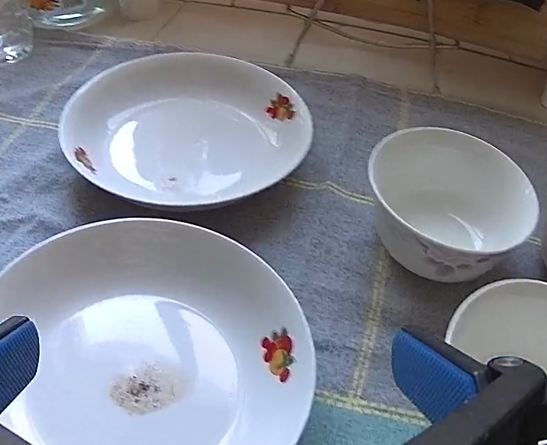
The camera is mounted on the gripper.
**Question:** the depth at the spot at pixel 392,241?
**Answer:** About 32.7 centimetres.

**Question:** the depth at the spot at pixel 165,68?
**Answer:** About 44.3 centimetres.

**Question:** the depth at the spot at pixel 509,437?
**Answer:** About 7.6 centimetres.

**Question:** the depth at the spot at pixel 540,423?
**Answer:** About 8.2 centimetres.

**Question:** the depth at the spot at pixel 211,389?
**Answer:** About 27.5 centimetres.

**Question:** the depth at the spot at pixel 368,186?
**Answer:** About 40.1 centimetres.

